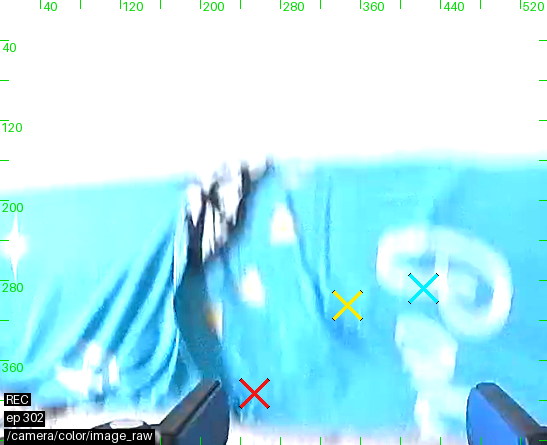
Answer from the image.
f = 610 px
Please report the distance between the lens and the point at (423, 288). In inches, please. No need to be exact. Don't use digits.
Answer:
fourteen inches
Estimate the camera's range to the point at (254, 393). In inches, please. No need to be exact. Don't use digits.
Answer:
sixteen inches
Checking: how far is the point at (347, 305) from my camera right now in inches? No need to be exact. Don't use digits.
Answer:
fifteen inches
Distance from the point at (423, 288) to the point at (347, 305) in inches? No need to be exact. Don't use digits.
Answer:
two inches
